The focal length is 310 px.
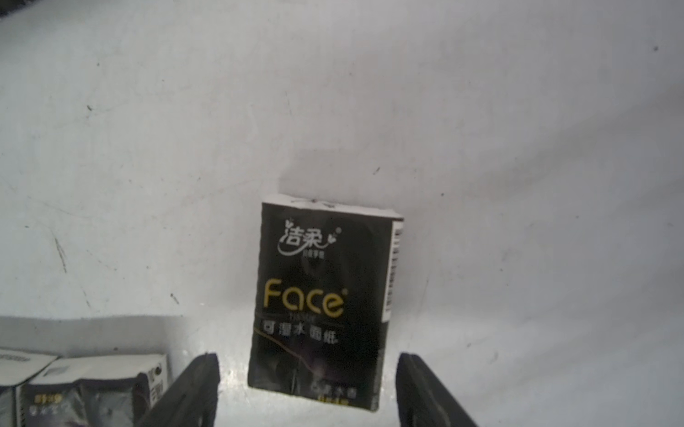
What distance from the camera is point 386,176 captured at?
118 mm

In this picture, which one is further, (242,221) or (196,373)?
(242,221)

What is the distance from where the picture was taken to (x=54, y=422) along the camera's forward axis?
103 mm

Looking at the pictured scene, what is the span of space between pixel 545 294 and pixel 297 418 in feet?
0.353

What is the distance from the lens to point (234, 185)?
11.5cm

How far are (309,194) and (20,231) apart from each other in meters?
0.119

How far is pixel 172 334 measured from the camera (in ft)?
0.401

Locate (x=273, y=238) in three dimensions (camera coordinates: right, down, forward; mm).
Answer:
(-23, 7, 97)

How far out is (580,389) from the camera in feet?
0.438

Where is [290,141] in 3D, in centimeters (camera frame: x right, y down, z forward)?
(-2.0, -2.6, 11.4)

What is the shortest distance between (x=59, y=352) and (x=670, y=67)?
0.255 m

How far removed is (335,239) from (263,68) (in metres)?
0.065

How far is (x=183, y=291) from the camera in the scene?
0.393 ft

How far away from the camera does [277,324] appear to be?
0.328 ft

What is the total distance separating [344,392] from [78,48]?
0.500 ft

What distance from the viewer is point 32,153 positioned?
0.108 metres

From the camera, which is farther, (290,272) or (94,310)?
(94,310)

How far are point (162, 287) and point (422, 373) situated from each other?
100mm

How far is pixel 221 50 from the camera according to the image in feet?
0.354

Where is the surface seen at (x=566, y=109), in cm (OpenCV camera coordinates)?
(8.0, -3.5, 11.8)

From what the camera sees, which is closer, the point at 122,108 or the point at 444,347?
the point at 122,108
